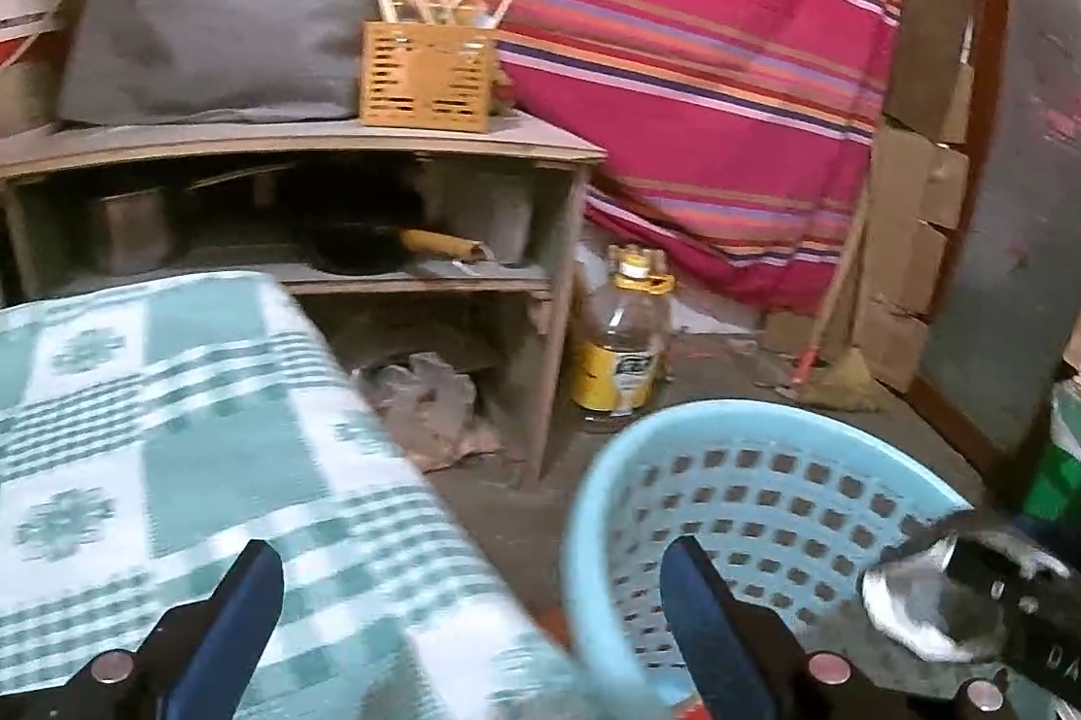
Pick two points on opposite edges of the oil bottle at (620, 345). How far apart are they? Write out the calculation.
True size ~ 35.2 cm
Edges: (602, 431), (642, 248)
Size in the image = sqrt((642 - 602)**2 + (431 - 248)**2) = 187 px
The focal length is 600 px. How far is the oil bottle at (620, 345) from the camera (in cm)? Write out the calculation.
Distance = focal length * true size / size in the image = 600 * 35.2 / 187 = 112.9 cm
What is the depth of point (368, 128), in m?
0.65
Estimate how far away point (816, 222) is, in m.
1.27
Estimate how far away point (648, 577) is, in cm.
33.2
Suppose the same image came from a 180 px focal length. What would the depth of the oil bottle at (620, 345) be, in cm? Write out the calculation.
Distance = focal length * true size / size in the image = 180 * 35.2 / 187 = 33.9 cm
